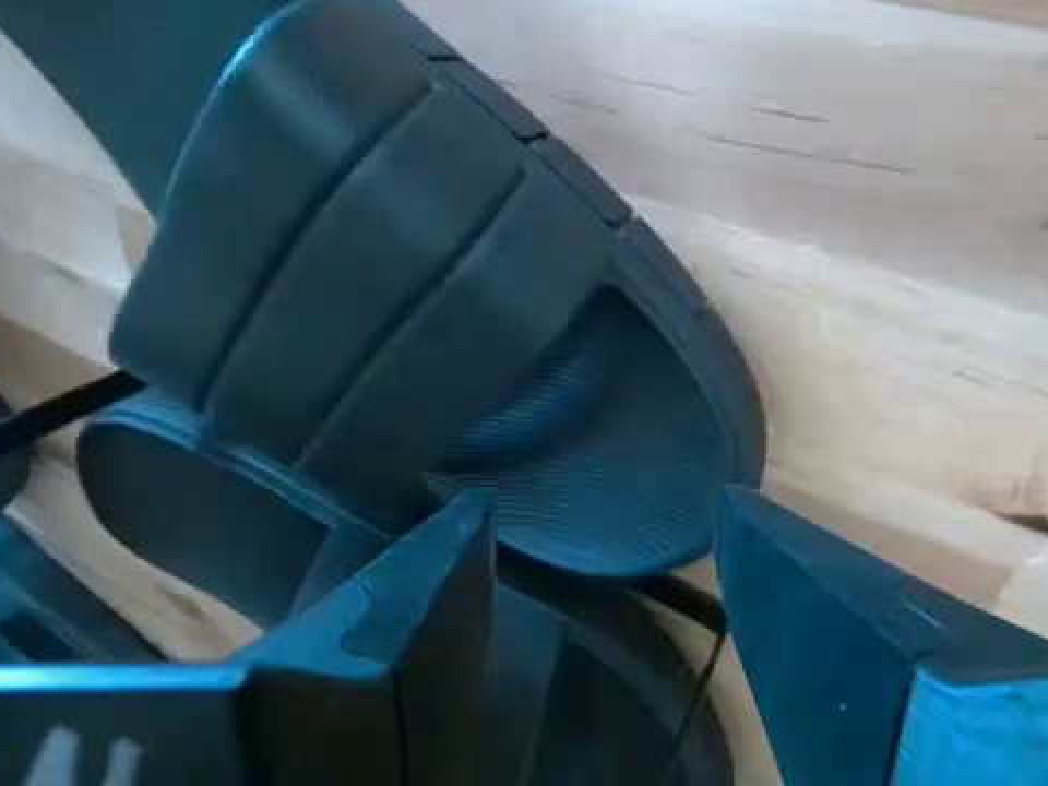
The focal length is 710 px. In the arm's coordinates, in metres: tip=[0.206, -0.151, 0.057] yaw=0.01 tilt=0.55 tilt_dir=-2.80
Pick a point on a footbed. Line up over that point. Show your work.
Footbed: pixel (597, 481)
Spot straight below the gripper: (719, 377)
Error right in the image ≈ -0.023 m
Error up in the image ≈ -0.031 m
Image right, in the arm's axes = (cos(yaw), sin(yaw)) = (cos(0.01), sin(0.01)) = (1.000, 0.010)
Image up, in the arm's axes = (-sin(yaw), cos(yaw)) = (-0.010, 1.000)
Move = error right · image right + error up · image up = -0.023 · (1.000, 0.010) + (-0.031) · (-0.010, 1.000) = (-0.023, -0.031) m
New position = tip + move = (0.206, -0.151) + (-0.023, -0.031) = (0.183, -0.182) m
Length of the move = √((-0.023)² + (-0.031)²) = 0.039 m
Lined up before moving (within 0.02 m)? 0.039 ≥ 0.02, so no
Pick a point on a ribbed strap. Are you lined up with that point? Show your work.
Ribbed strap: pixel (337, 241)
Spot straight below the gripper: (719, 377)
Error right in the image ≈ -0.068 m
Error up in the image ≈ 0.028 m
Image right, in the arm's axes = (cos(yaw), sin(yaw)) = (cos(0.01), sin(0.01)) = (1.000, 0.010)
Image up, in the arm's axes = (-sin(yaw), cos(yaw)) = (-0.010, 1.000)
Move = error right · image right + error up · image up = -0.068 · (1.000, 0.010) + 0.028 · (-0.010, 1.000) = (-0.068, 0.027) m
New position = tip + move = (0.206, -0.151) + (-0.068, 0.027) = (0.138, -0.124) m
Length of the move = √((-0.068)² + 0.027²) = 0.073 m
Lined up (within 0.02 m)? 0.073 ≥ 0.02, so no
